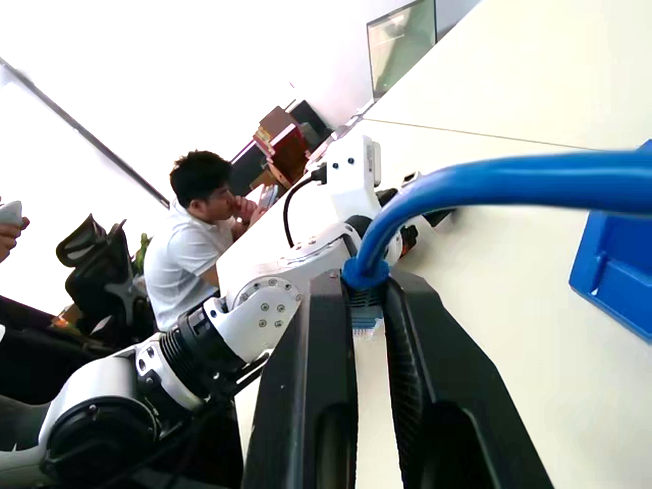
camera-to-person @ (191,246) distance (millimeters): 1131
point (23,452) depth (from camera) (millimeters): 250
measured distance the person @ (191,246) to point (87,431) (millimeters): 919
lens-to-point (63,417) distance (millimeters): 246
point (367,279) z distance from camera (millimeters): 89
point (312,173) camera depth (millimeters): 362
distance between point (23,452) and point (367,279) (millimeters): 283
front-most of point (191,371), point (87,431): point (87,431)
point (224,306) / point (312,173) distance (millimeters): 144
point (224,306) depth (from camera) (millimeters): 292
